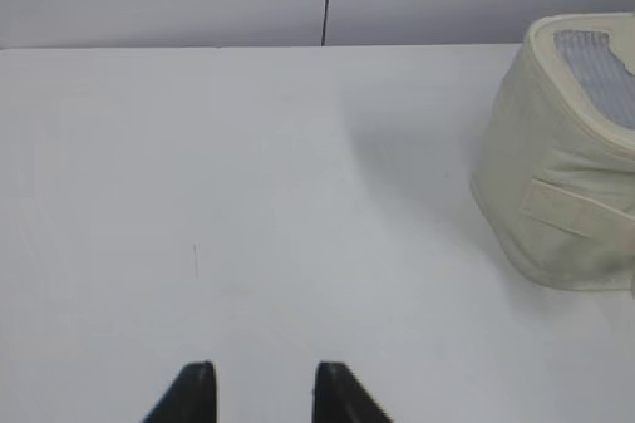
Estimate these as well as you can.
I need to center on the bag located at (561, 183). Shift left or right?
Right.
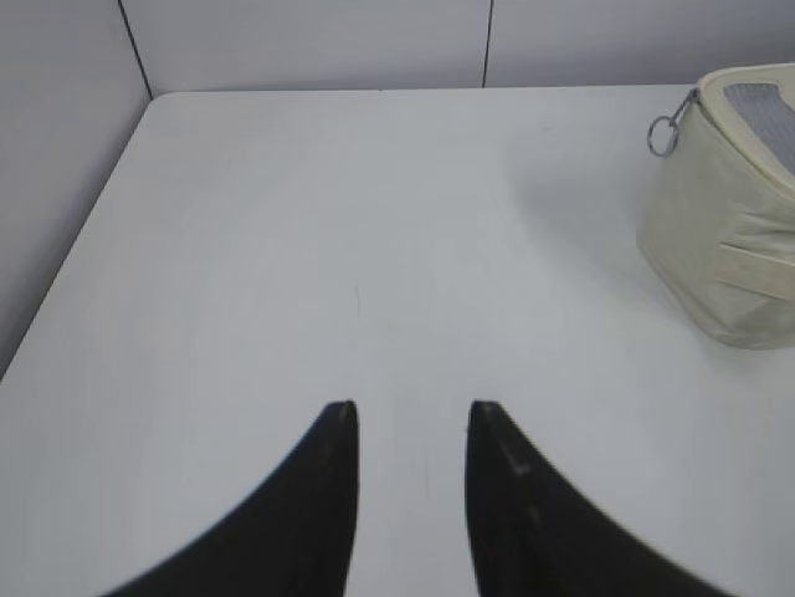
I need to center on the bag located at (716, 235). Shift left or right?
Right.
